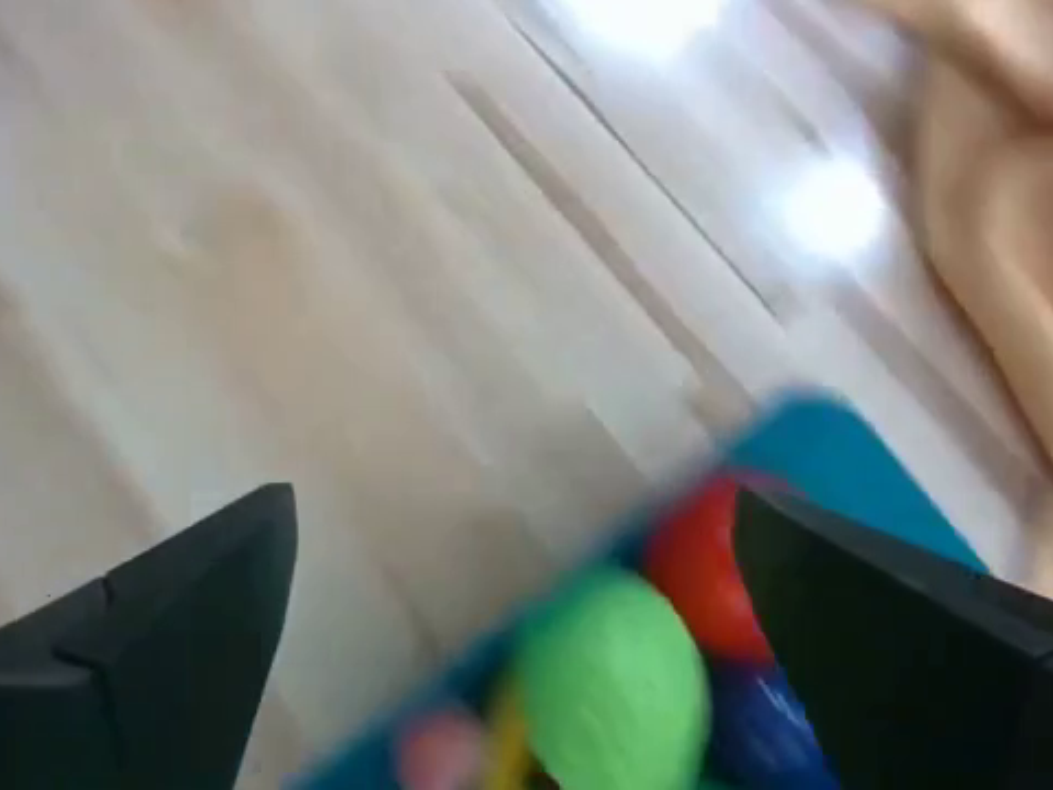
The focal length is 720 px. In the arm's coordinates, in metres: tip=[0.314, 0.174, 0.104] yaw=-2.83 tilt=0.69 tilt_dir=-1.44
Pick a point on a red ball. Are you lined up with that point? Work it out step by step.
Red ball: at (687, 560)
Spot straight below the gripper: (442, 569)
Gap right in the picture: about 0.063 m
Gap up in the picture: about 0.001 m
Picture right, in the arm's axes = (cos(yaw), sin(yaw)) = (cos(-2.83), sin(-2.83)) = (-0.952, -0.307)
Picture up, in the arm's axes = (-sin(yaw), cos(yaw)) = (0.307, -0.952)
Move = gap right * picture right + gap up * picture up = 0.063 * (-0.952, -0.307) + 0.001 * (0.307, -0.952) = (-0.060, -0.020) m
New position = tip + move = (0.314, 0.174) + (-0.060, -0.020) = (0.254, 0.154) m
Distance to move = sqrt((-0.060)^2 + (-0.020)^2) = 0.063 m
Lined up (within 0.02 m)? 0.063 >= 0.02, so no
